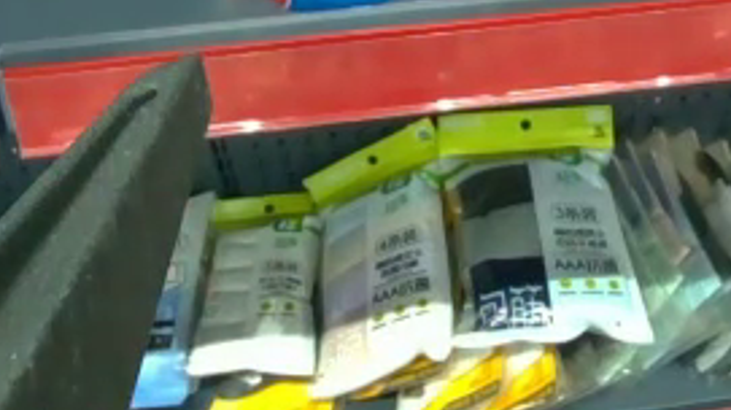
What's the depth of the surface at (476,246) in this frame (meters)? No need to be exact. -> Around 0.69 m.
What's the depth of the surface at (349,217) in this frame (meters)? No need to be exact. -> Around 0.77 m.
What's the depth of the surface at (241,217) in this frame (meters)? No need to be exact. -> Around 0.82 m.
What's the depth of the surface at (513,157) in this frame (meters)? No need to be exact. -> Around 0.74 m.
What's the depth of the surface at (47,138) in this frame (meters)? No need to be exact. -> Around 0.41 m.
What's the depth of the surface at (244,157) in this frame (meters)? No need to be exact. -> Around 0.83 m.
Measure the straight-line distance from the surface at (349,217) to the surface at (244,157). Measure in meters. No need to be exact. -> Around 0.13 m.
